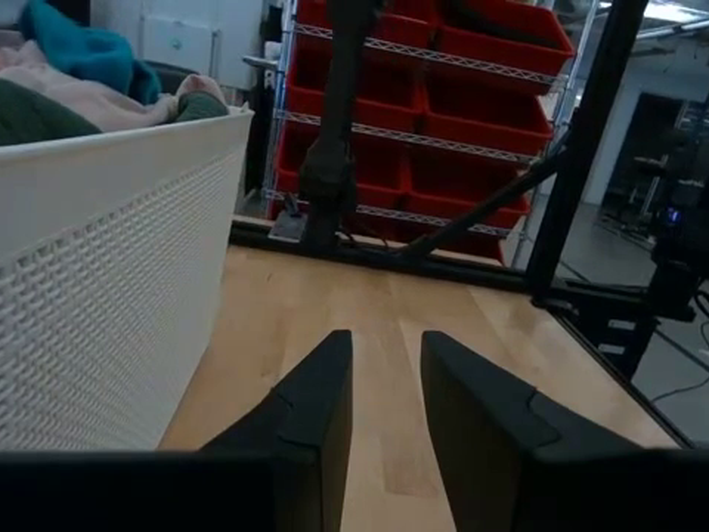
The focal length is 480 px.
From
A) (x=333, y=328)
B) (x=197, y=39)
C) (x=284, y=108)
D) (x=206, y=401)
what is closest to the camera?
(x=206, y=401)

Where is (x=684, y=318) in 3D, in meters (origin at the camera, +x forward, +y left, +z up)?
(0.816, -0.564, -0.090)

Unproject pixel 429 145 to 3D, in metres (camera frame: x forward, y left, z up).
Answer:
(2.199, -0.340, 0.550)

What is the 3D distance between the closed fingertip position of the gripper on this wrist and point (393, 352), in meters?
0.405

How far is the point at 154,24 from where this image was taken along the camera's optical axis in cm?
405.0

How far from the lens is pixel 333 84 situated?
681 millimetres

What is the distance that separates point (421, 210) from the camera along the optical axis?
7.558 feet

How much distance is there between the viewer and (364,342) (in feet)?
1.694

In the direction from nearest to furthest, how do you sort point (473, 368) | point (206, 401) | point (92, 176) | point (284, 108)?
point (473, 368) < point (92, 176) < point (206, 401) < point (284, 108)

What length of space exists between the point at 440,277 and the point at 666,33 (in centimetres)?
517.7

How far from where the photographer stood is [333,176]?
0.713m

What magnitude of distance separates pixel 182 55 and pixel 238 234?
3.999 m

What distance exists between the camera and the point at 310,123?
2.134m

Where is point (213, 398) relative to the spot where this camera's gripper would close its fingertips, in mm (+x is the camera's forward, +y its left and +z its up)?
(265, 120, -84)

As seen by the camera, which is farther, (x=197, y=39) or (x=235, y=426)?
(x=197, y=39)

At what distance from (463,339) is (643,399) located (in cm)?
19.9

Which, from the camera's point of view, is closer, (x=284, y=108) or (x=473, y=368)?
(x=473, y=368)

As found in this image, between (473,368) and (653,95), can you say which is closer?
(473,368)

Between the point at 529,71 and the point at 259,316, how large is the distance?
6.807ft

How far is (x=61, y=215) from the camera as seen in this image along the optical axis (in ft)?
0.372

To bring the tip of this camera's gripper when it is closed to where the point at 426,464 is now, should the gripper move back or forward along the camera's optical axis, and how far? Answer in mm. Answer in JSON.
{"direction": "forward", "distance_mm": 240}

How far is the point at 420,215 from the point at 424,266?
1563mm

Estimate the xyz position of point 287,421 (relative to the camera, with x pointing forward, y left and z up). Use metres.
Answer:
(0.065, 0.009, -0.021)

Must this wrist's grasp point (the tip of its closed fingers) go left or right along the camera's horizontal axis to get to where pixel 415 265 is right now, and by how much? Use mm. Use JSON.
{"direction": "right", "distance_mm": 90}

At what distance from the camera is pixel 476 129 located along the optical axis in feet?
7.190

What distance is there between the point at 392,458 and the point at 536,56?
222.6 cm

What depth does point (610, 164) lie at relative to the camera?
4893 millimetres
